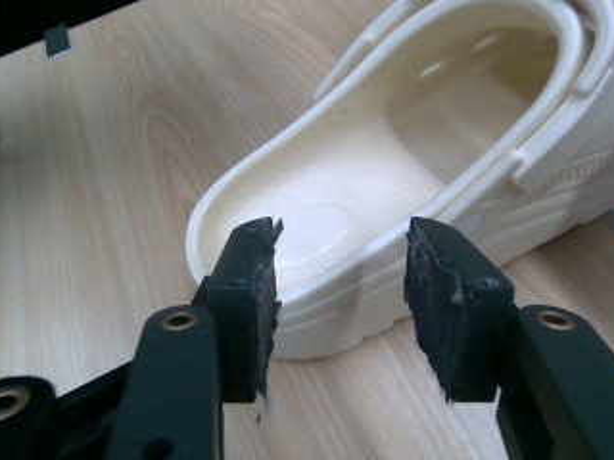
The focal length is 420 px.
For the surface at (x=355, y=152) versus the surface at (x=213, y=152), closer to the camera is the surface at (x=355, y=152).
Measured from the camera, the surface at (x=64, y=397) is sixty-four millimetres away.
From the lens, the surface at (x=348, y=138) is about one hundred ninety-two millimetres away.
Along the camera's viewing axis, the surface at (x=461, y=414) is one hundred sixty millimetres out.
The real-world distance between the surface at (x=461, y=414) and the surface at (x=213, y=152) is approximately one hundred ninety-six millimetres.
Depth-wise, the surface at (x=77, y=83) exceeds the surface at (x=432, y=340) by two hundred forty millimetres.
